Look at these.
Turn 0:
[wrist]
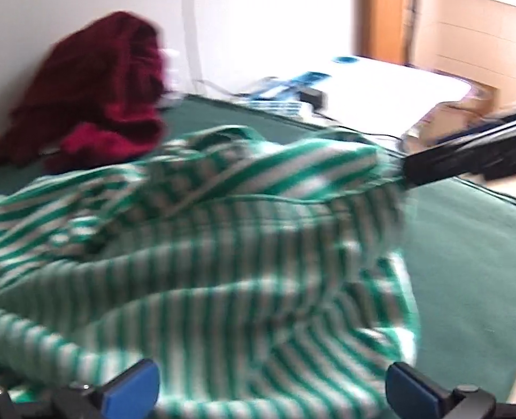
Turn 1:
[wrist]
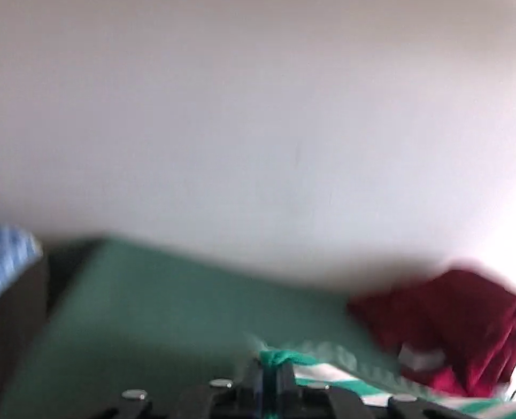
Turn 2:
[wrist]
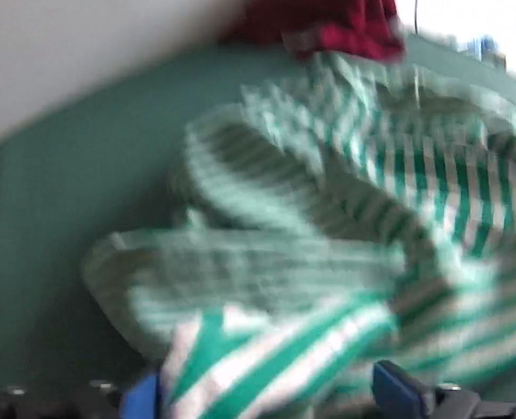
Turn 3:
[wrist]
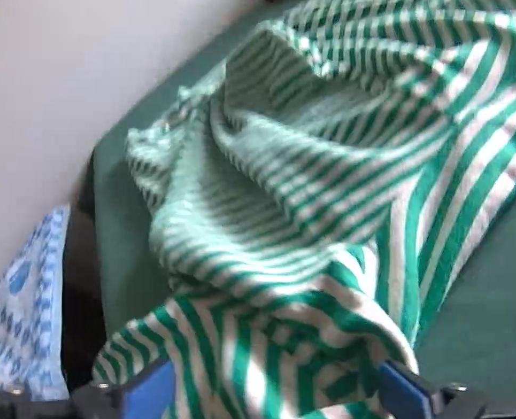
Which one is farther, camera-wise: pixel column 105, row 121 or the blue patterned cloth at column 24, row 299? pixel column 105, row 121
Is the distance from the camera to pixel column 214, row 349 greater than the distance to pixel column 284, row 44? No.
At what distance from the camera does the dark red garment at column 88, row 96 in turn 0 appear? I'd estimate 0.541 m.
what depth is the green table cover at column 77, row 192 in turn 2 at The camera is 0.421 m from the green table cover at column 77, row 192 in turn 2.
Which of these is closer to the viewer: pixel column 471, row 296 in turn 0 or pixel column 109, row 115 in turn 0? Should be pixel column 471, row 296 in turn 0.
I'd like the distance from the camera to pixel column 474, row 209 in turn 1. Pixel column 474, row 209 in turn 1 sits about 0.610 m away.
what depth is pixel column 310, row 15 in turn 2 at About 0.614 m.
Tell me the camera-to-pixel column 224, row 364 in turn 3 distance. Close to 0.205 m.
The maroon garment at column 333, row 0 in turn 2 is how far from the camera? Depth: 0.597 m.
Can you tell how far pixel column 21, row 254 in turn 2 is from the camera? Around 0.365 m.
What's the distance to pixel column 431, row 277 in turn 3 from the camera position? Its depth is about 0.188 m.
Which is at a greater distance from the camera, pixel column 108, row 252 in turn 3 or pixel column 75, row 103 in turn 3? Pixel column 75, row 103 in turn 3, by depth.
